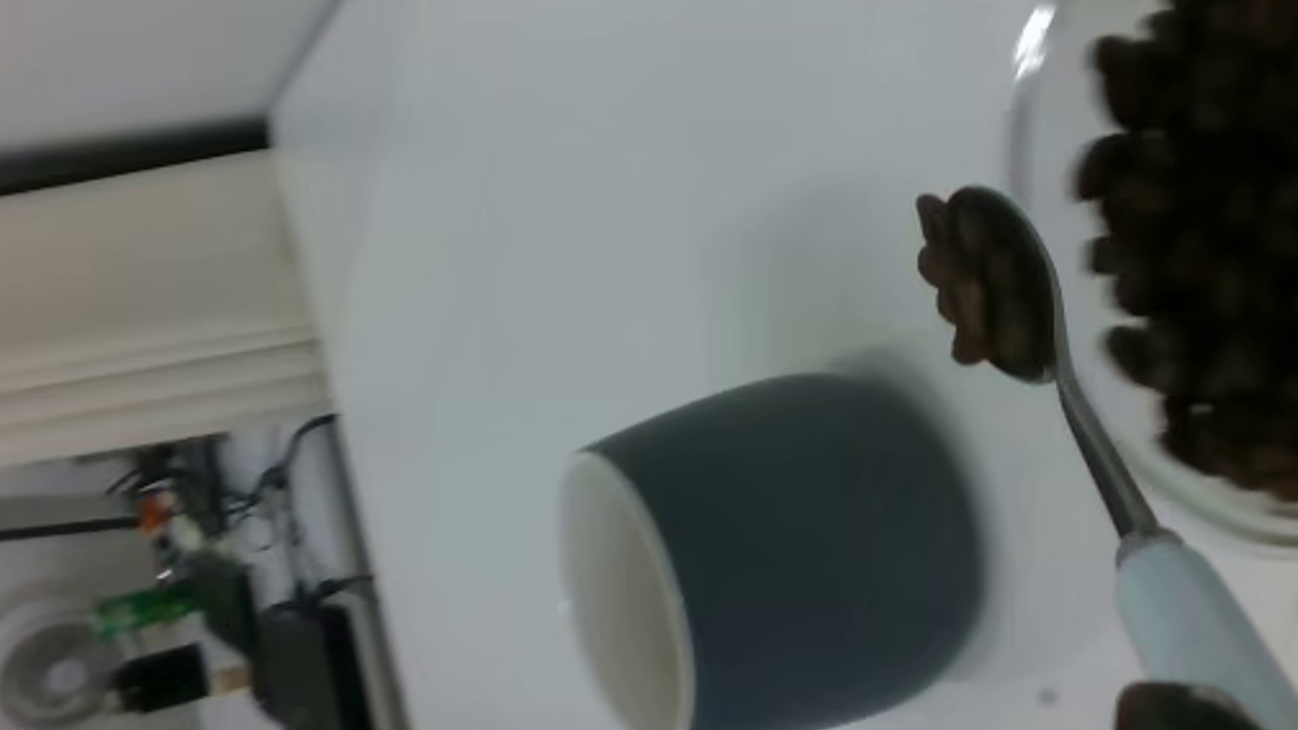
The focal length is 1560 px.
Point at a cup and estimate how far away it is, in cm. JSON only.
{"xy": [774, 556], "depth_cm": 36.3}
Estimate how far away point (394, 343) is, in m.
0.815
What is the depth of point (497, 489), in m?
0.718
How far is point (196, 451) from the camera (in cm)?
186.6
